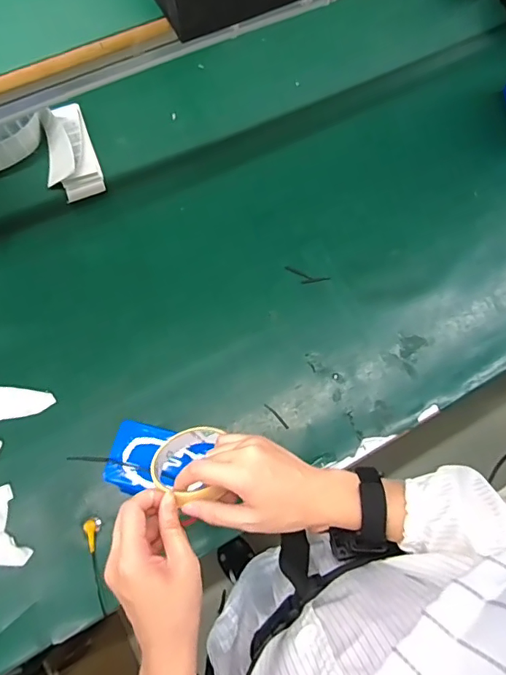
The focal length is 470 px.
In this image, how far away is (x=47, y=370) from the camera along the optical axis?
77.1 cm

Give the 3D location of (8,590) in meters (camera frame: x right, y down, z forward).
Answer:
(-0.333, 0.338, 0.702)

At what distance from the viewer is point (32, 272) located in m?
0.797

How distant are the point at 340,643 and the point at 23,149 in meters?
0.917

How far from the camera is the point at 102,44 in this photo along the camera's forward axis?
399mm

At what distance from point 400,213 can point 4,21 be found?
696mm

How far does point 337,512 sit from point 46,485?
1.593 ft

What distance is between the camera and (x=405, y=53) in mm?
922

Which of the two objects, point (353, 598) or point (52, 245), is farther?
point (52, 245)

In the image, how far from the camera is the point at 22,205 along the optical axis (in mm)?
867

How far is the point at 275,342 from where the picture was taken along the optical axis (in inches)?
31.55

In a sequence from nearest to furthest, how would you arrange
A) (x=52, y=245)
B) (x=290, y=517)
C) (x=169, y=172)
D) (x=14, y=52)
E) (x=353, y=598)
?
(x=353, y=598) < (x=290, y=517) < (x=14, y=52) < (x=52, y=245) < (x=169, y=172)

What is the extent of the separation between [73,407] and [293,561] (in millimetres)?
423

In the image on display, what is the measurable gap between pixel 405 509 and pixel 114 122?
33.52 inches

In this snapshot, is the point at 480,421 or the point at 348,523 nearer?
the point at 348,523

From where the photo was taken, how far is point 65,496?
738 millimetres

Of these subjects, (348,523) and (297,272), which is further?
(297,272)

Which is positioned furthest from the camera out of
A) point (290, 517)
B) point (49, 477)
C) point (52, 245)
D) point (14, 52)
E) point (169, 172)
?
point (169, 172)

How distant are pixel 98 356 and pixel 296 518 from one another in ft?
1.502

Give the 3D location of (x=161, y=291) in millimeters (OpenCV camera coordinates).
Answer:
(-157, -82, 814)

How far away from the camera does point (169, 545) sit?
1.432 feet

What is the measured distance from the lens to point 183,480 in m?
0.452

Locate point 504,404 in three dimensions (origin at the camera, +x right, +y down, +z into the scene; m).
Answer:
(0.874, 0.225, 1.647)
